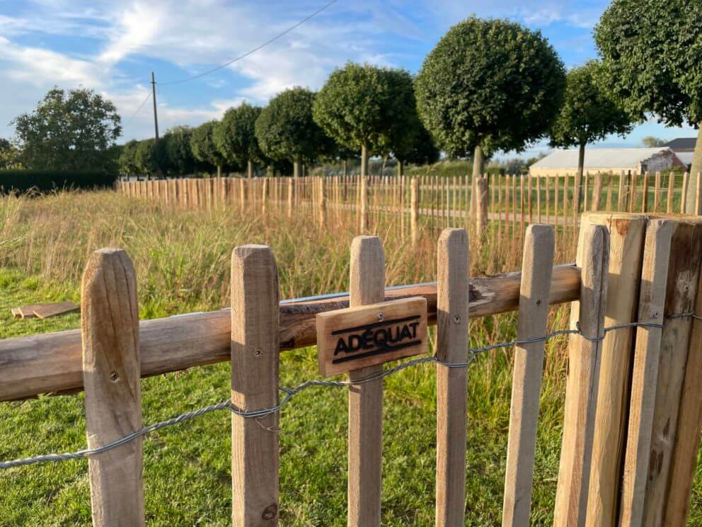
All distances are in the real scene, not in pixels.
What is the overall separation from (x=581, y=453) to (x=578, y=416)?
0.12 metres

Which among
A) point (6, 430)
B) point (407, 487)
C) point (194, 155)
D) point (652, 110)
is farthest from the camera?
point (194, 155)

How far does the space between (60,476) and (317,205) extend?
26.4ft

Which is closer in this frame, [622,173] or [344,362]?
[344,362]

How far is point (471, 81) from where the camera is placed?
37.2 feet

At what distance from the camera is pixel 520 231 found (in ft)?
16.4

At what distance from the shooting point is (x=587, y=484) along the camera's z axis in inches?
63.0

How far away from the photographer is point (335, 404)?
3373mm

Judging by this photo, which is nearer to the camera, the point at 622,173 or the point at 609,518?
the point at 609,518

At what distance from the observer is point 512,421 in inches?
58.3

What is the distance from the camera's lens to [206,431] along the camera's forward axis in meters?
2.96

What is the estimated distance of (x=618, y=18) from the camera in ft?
32.2

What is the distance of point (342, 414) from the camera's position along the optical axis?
10.6 ft

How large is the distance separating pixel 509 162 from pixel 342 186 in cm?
4246

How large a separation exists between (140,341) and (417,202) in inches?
298

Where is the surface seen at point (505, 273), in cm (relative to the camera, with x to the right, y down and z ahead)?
(48, 3, 153)

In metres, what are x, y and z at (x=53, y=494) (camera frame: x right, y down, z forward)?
(-1.44, 1.11, 2.39)

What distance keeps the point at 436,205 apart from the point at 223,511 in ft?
21.6

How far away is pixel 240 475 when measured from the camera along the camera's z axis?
1057mm

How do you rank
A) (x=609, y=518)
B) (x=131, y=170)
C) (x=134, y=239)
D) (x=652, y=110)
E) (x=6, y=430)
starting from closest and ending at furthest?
(x=609, y=518) → (x=6, y=430) → (x=134, y=239) → (x=652, y=110) → (x=131, y=170)

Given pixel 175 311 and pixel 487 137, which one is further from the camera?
pixel 487 137

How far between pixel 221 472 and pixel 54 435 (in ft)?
3.67

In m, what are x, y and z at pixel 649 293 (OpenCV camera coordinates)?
(0.98, 0.10, 1.62)
